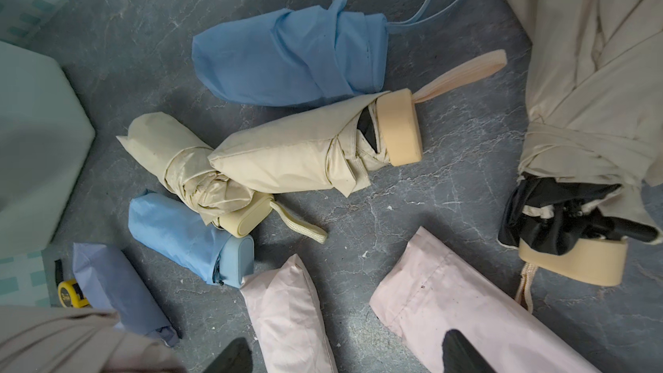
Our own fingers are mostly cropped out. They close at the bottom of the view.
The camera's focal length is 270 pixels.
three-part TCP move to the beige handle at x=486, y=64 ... Right: 84 mm, up: 89 mm, forward: 114 mm.
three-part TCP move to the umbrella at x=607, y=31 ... Right: 131 mm, up: 102 mm, forward: 92 mm.
